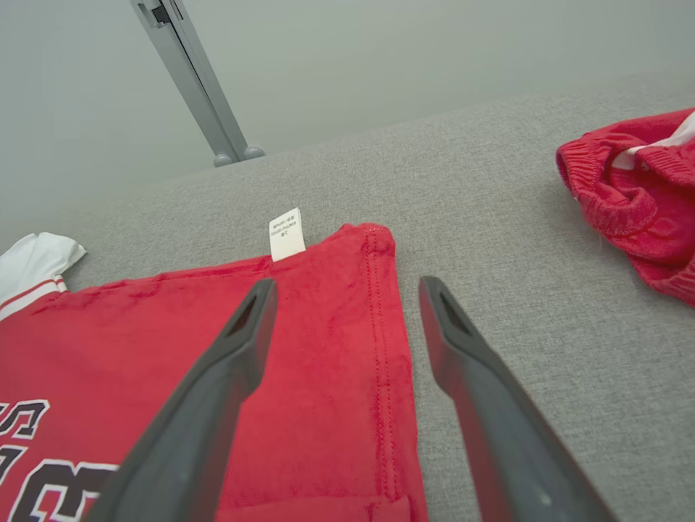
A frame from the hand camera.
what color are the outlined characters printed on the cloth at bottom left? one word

Black

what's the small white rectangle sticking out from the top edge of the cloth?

a garment tag

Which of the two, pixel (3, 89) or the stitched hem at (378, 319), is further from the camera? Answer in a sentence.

The farther one is pixel (3, 89).

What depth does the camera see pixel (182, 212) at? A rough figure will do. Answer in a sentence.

It's 34 cm away.

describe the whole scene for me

A gripper with two dark gray fingers is over a red garment with printed characters, lying on a gray textured surface. Another bunched-up piece of red and white fabric sits at the right edge. Behind the surface there's a plain pale gray-green background and a slanted metal post.

